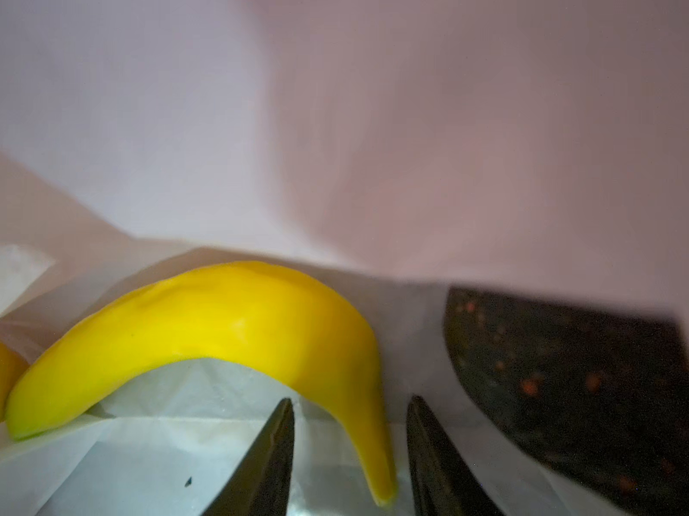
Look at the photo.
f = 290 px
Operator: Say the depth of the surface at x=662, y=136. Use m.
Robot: 0.085
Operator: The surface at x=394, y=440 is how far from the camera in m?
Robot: 0.099
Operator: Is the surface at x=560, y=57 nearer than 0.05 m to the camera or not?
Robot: No
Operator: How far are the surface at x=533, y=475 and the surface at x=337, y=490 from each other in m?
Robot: 0.062
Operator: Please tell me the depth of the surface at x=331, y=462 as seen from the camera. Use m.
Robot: 0.104
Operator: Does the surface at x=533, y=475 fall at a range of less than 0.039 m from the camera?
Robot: No
